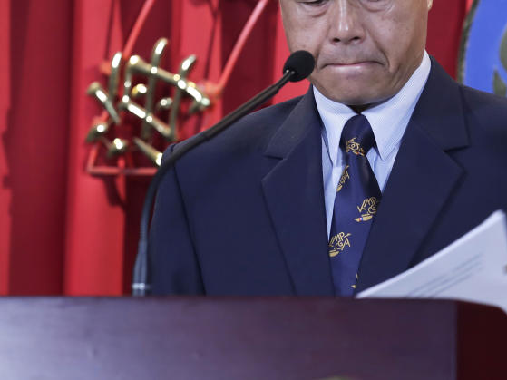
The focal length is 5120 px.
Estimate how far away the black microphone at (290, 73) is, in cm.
448.5
